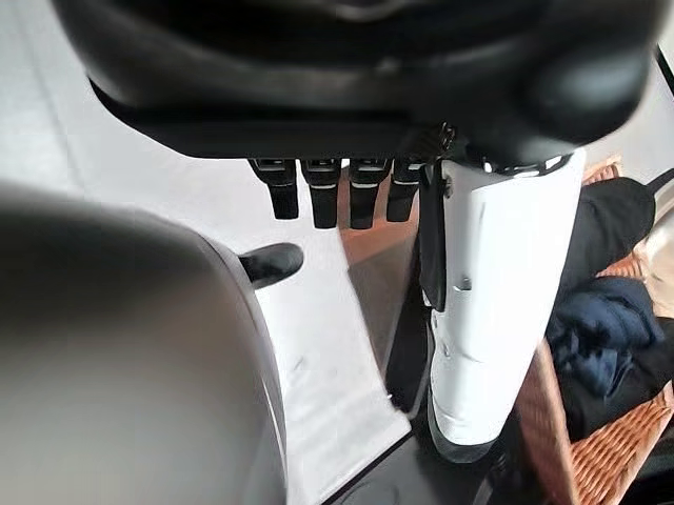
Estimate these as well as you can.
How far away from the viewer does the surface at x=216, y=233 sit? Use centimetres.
51 centimetres
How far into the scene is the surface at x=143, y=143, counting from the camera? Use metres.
0.49 metres
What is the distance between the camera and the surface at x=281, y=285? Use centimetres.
55 centimetres
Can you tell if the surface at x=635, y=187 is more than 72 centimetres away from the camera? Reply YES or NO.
NO
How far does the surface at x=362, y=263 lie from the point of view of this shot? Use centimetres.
61 centimetres
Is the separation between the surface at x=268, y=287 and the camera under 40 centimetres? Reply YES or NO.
NO
